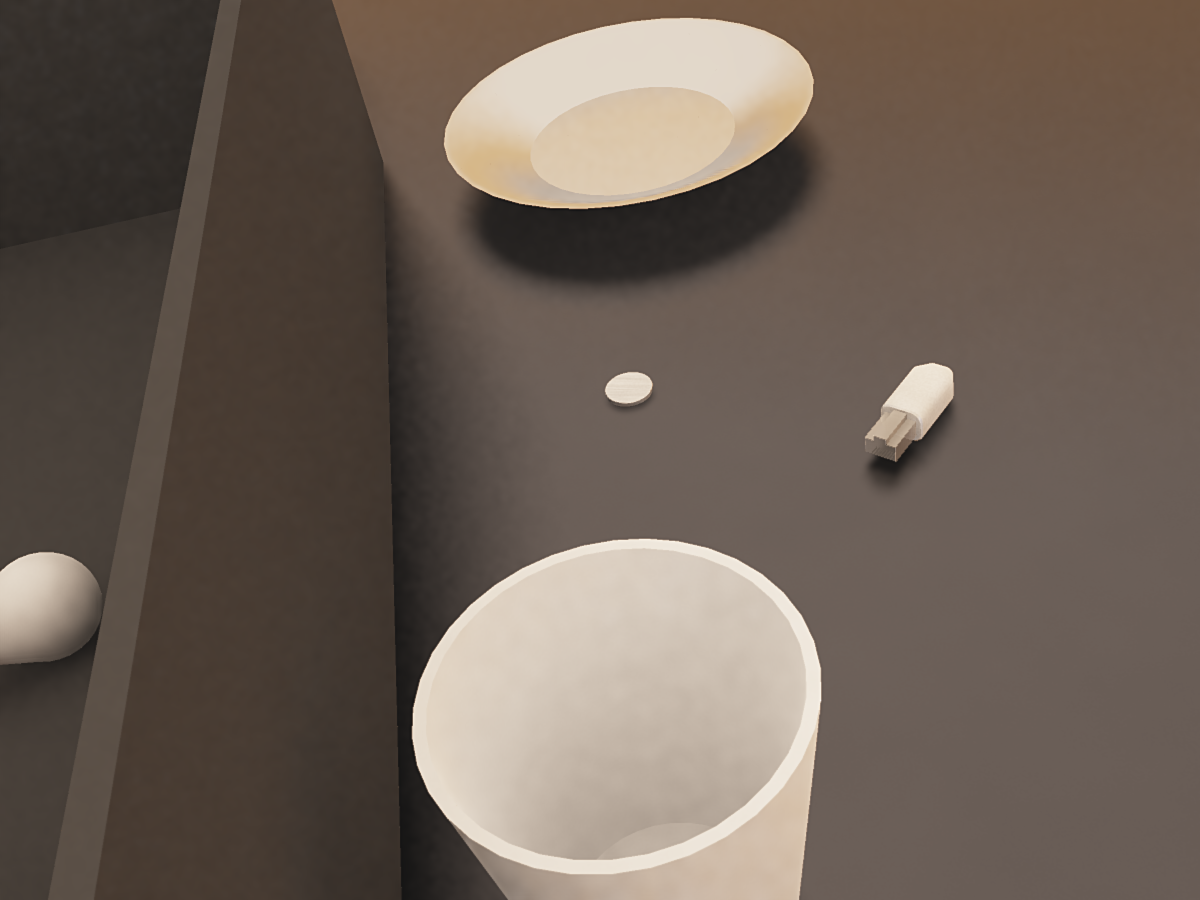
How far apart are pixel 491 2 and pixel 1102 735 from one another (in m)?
0.59

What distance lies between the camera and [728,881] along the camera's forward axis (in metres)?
0.28

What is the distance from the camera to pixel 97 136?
25.89 inches

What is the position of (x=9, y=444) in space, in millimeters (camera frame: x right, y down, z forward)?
(-242, -2, 565)

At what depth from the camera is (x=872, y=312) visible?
21.07 inches

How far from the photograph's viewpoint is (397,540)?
487mm

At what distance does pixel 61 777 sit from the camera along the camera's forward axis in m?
0.43

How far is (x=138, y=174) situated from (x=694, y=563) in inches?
18.08

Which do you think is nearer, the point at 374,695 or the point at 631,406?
the point at 374,695

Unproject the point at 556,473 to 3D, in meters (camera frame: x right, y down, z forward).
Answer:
(-0.016, 0.008, 0.498)

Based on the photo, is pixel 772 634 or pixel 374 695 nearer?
pixel 772 634

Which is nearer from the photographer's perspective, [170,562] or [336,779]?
[170,562]

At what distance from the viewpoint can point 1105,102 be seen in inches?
24.31

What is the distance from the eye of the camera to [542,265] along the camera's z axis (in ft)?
1.97

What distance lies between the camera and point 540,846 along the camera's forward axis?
35.0cm

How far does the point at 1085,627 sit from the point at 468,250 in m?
0.33

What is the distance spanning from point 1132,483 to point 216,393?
0.29 meters
